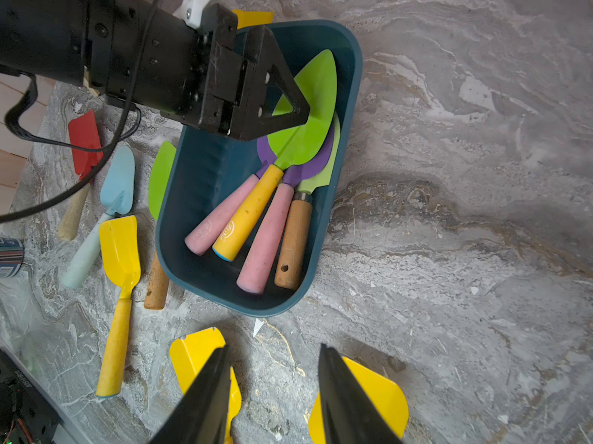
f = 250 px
left or right from the jaws to the yellow handle seen at [232, 238] = left
the yellow shovel seen at [119, 230] lateral offset from jaws = left by 21.1 cm
forward reach from the fingertips to the yellow handle seen at [232, 238] = 14.8 cm
the yellow shovel seen at [119, 230] offset from the jaw tips along pointing direction = 22.6 cm
